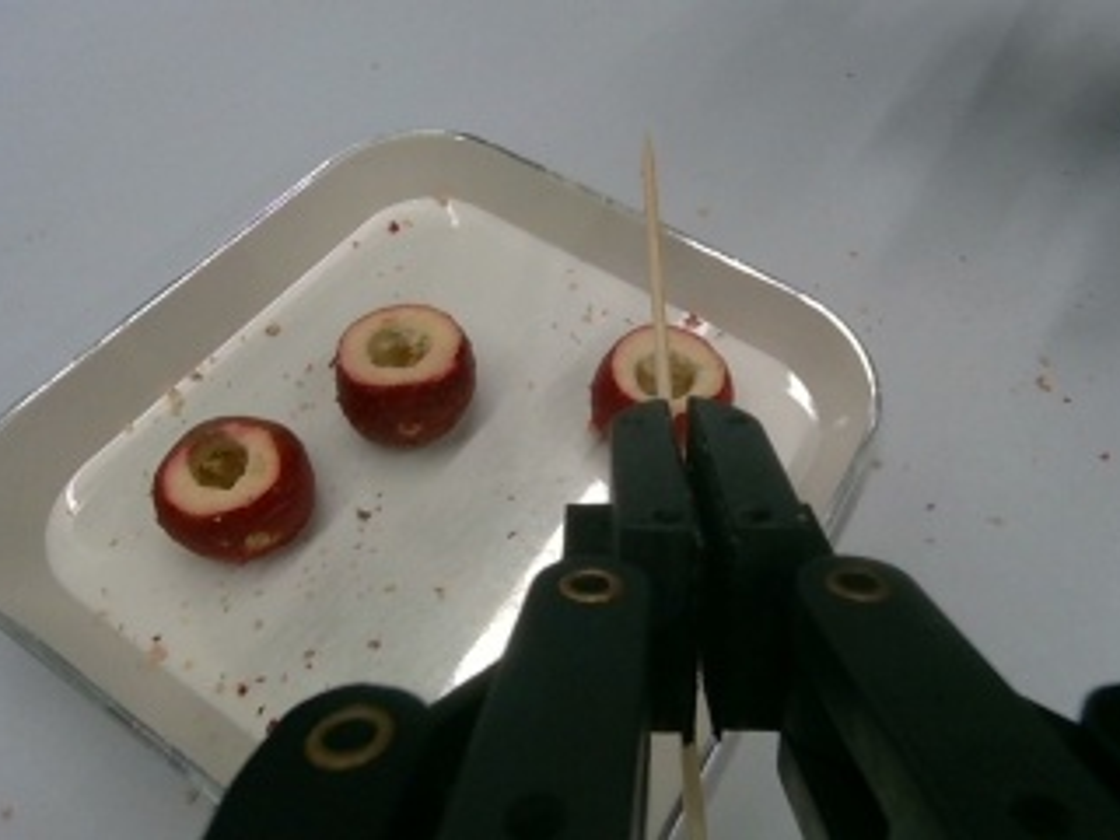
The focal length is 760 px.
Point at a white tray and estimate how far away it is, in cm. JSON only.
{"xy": [194, 642], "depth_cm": 14.6}
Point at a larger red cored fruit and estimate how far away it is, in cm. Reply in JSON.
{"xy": [628, 376], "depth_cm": 16.1}
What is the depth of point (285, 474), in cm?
14.7
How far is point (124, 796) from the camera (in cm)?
13.3
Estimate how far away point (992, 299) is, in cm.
21.0
